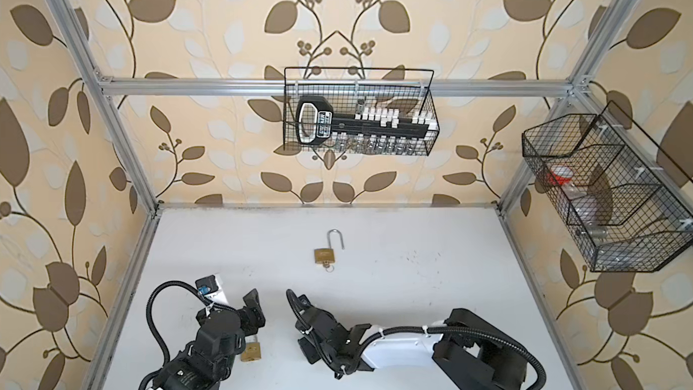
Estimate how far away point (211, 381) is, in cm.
60.3
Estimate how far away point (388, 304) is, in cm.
98.6
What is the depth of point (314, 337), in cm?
71.3
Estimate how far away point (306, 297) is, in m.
0.844
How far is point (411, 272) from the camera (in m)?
1.062
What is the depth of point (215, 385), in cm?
58.7
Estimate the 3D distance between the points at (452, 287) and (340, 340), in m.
0.460
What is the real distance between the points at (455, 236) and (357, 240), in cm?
29.9
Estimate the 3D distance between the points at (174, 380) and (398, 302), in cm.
61.6
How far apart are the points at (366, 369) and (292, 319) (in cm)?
16.2
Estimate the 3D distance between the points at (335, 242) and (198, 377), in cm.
64.4
